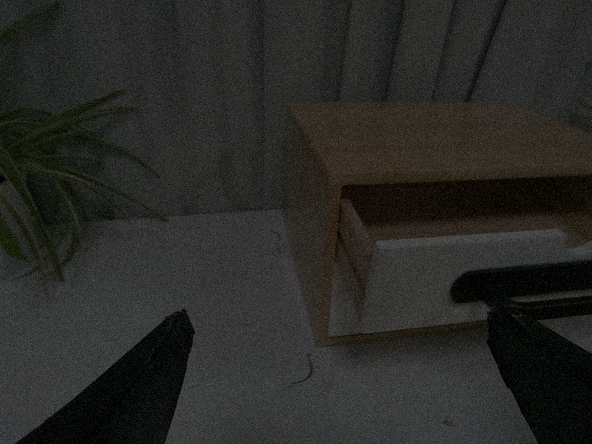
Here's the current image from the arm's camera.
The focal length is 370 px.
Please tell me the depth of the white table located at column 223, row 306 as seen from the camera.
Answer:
0.468 meters
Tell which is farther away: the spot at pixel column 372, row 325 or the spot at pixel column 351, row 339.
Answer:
The spot at pixel column 351, row 339
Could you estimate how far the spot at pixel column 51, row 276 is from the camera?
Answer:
0.502 meters
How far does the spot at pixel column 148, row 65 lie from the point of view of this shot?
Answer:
0.513 meters
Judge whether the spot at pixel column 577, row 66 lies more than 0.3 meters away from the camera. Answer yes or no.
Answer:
Yes
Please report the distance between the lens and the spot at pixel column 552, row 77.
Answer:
0.634 meters
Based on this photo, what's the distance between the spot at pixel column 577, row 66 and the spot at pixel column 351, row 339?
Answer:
0.629 meters
